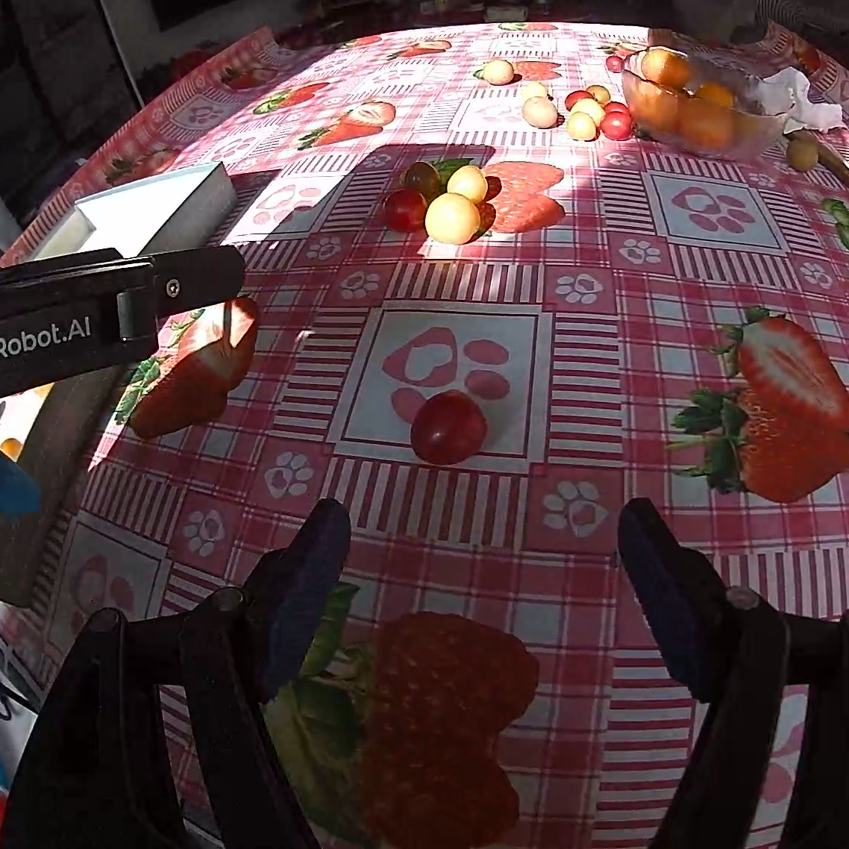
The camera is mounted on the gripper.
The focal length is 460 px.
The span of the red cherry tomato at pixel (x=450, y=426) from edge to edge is 24 millimeters.
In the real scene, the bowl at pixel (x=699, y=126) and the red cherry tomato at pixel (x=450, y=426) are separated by 233 millimeters, point to point.
